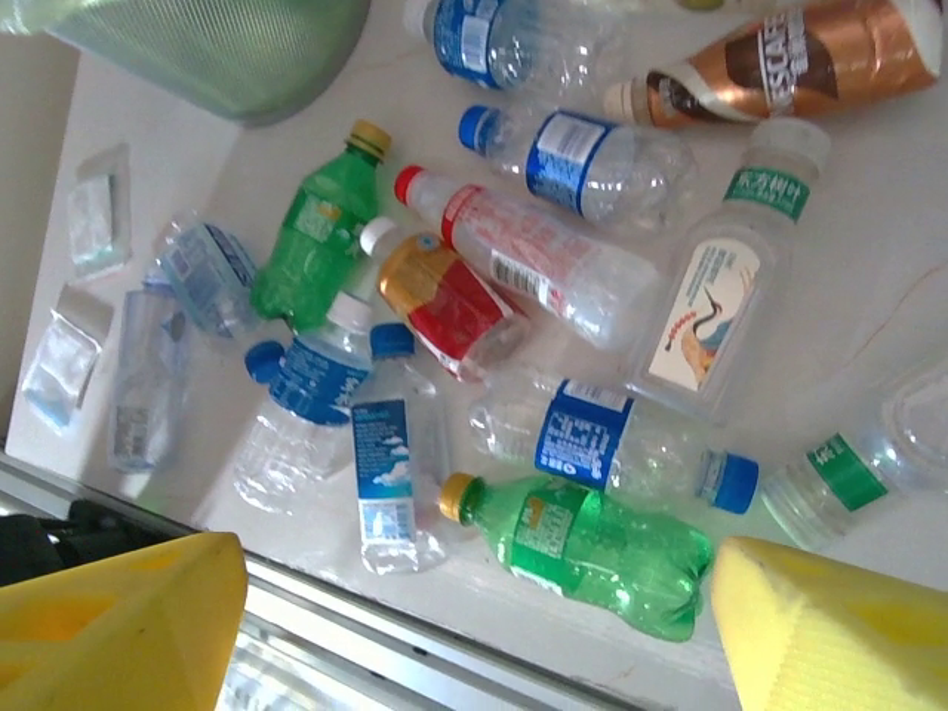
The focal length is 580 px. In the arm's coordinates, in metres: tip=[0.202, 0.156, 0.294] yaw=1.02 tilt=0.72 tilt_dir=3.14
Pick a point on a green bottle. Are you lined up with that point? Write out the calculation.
Green bottle: at (611, 556)
Spot straight below the gripper: (661, 476)
Gap right in the picture ≈ -0.027 m
Gap up in the picture ≈ -0.041 m
Picture right, in the arm's axes = (cos(yaw), sin(yaw)) = (cos(1.02), sin(1.02)) = (0.523, 0.852)
Picture up, in the arm's axes = (-sin(yaw), cos(yaw)) = (-0.852, 0.523)
Move = gap right × picture right + gap up × picture up = -0.027 × (0.523, 0.852) + (-0.041) × (-0.852, 0.523) = (0.021, -0.044) m
New position = tip + move = (0.202, 0.156) + (0.021, -0.044) = (0.223, 0.112) m
Distance to move = √(0.021² + (-0.044)²) = 0.049 m
Lined up (within 0.02 m)? 0.049 ≥ 0.02, so no
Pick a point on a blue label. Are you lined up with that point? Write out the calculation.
Blue label: at (584, 425)
Spot straight below the gripper: (661, 476)
Gap right in the picture ≈ -0.037 m
Gap up in the picture ≈ 0.026 m
Picture right, in the arm's axes = (cos(yaw), sin(yaw)) = (cos(1.02), sin(1.02)) = (0.523, 0.852)
Picture up, in the arm's axes = (-sin(yaw), cos(yaw)) = (-0.852, 0.523)
Move = gap right × picture right + gap up × picture up = -0.037 × (0.523, 0.852) + 0.026 × (-0.852, 0.523) = (-0.042, -0.018) m
New position = tip + move = (0.202, 0.156) + (-0.042, -0.018) = (0.160, 0.138) m
Distance to move = √((-0.042)² + (-0.018)²) = 0.046 m
Lined up (within 0.02 m)? 0.046 ≥ 0.02, so no
